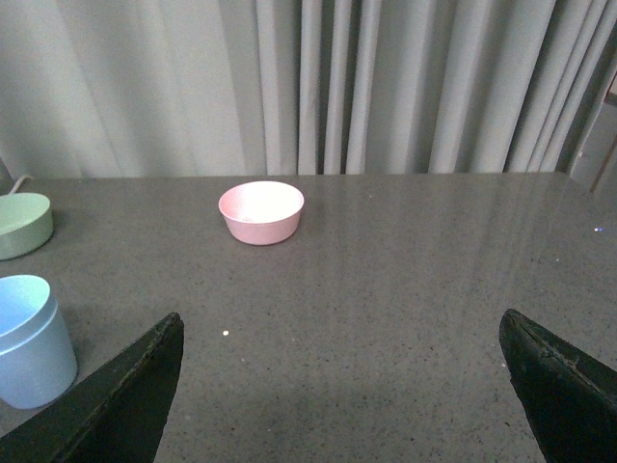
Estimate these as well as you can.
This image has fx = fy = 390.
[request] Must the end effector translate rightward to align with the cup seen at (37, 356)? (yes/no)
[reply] No.
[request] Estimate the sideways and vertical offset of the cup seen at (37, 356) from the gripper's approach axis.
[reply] Left by 22.6 cm; down by 16.6 cm.
